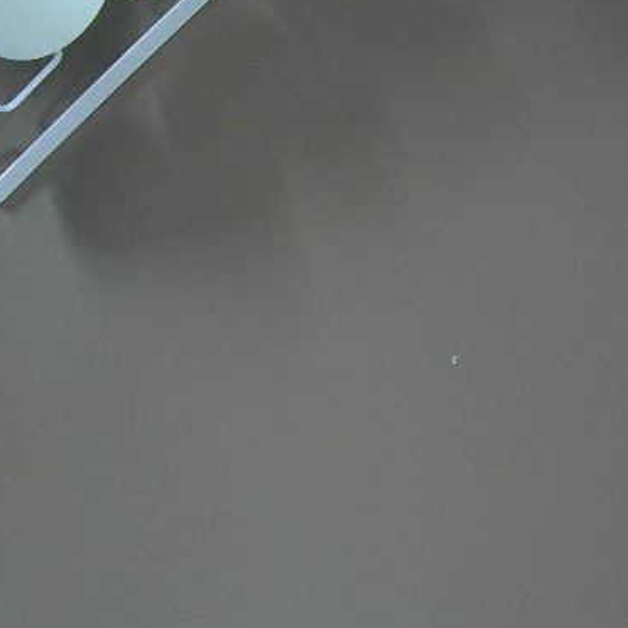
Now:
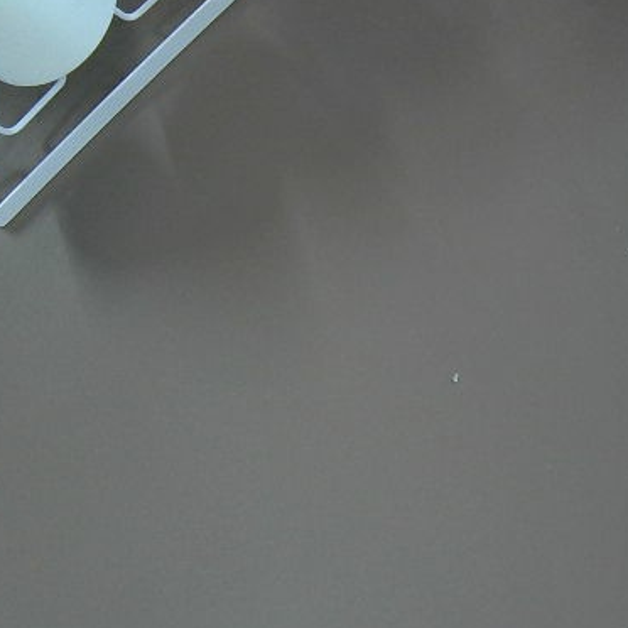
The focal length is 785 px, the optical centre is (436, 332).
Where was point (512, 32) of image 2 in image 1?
[514, 11]
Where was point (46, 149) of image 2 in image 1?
[41, 126]
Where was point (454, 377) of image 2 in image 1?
[454, 360]
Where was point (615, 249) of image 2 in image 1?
[616, 231]
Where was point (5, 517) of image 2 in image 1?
[0, 498]
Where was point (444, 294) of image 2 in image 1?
[444, 276]
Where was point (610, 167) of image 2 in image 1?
[611, 149]
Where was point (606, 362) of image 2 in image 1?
[606, 344]
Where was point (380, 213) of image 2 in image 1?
[379, 193]
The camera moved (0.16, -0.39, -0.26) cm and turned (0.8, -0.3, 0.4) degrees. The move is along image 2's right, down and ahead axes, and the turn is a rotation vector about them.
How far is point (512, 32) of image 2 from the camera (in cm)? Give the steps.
In image 1: (514, 11)
Lens distortion: small
Corrected for the turn = (514, 11) rotated by (-0.8, 0.3, -0.4) degrees = (516, 23)
Disparity in y = 23 − 32 = -9 px, too small to triangulate
Estimated depth ≈ 39.0 cm
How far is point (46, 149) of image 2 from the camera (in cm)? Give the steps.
In image 1: (41, 126)
Lens distortion: small
Corrected for the turn = (41, 126) rotated by (-0.8, 0.3, -0.4) degrees = (46, 141)
Disparity in y = 141 − 149 = -8 px, too small to triangulate
Estimated depth ≈ 41.8 cm
